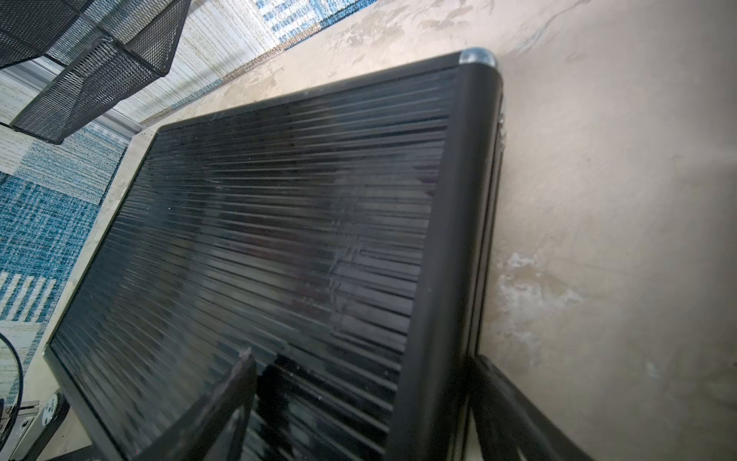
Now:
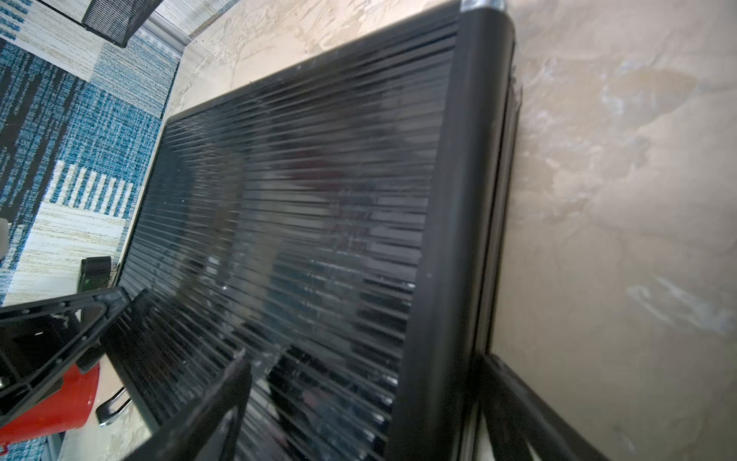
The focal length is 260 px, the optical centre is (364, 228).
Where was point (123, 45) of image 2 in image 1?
[59, 142]
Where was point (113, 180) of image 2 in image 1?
[29, 279]
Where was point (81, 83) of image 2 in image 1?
[3, 177]
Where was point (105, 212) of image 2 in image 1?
[13, 318]
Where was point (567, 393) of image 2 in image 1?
out of view
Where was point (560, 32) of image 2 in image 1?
hidden
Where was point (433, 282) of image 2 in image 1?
moved
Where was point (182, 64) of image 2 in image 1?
[130, 149]
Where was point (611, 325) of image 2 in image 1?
out of view
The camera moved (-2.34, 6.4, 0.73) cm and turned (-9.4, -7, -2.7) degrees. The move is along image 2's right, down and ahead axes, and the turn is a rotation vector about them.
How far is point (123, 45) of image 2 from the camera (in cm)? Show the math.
Match in image 1: (59, 142)
Lens distortion: small, but non-square pixels can throw off triangulation
Estimated depth ≈ 41.9 cm
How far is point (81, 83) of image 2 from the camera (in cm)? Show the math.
Match in image 1: (3, 177)
Lens distortion: small, but non-square pixels can throw off triangulation
Estimated depth ≈ 46.2 cm
